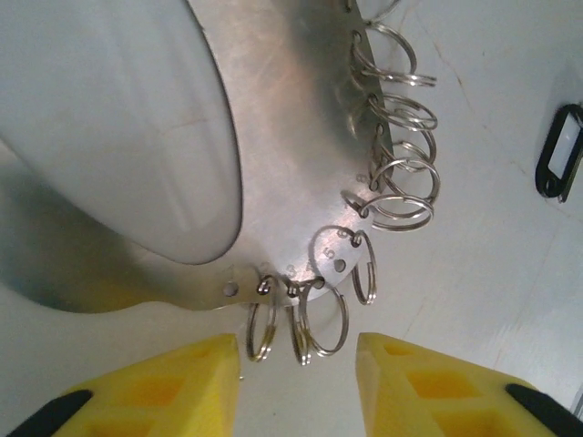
measured distance the keys @ (557, 164) to pixel (169, 374) = 19.4 centimeters.
the keys @ (557, 164) depth estimate = 17.3 centimeters.
pixel (37, 289) depth from viewpoint = 7.9 centimeters.
pixel (552, 232) camera depth = 18.0 centimeters.
nearer of pixel (3, 320) and pixel (331, 62) = Pixel (3, 320).
pixel (169, 374) camera range = 7.1 centimeters.
